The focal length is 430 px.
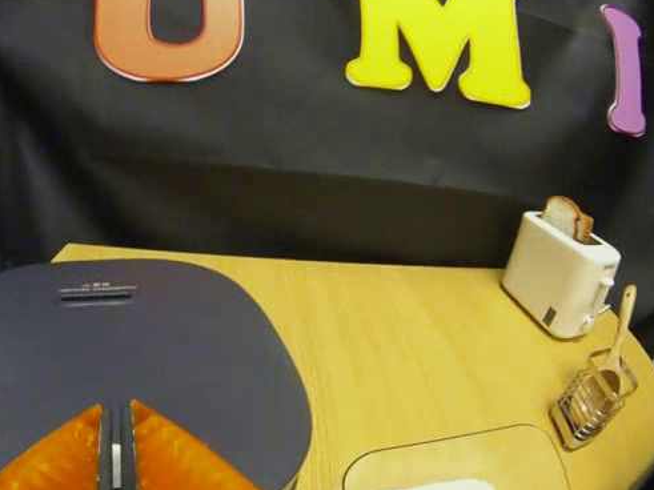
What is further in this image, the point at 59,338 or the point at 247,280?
the point at 247,280

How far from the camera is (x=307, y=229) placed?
29.41 inches

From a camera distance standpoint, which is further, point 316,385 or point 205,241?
point 205,241

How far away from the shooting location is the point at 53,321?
0.180 m

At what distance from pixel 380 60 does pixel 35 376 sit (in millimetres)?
656

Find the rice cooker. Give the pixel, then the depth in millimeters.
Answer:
(96, 374), 154 millimeters

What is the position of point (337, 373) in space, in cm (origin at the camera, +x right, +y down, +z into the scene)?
(2.2, 16.0, 46.6)

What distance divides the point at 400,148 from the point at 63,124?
58.4cm

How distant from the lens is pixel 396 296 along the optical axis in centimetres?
66.4

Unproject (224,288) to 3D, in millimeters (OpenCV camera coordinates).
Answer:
(-60, 29, 245)

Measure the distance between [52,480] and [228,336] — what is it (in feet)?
0.420

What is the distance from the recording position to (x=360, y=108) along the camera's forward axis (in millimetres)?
654

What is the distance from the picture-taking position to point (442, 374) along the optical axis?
48.8 centimetres

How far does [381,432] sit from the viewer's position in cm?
38.7

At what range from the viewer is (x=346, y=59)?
621 mm

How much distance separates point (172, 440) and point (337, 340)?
42.6cm

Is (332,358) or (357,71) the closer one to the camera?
(332,358)

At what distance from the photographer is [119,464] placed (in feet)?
0.311
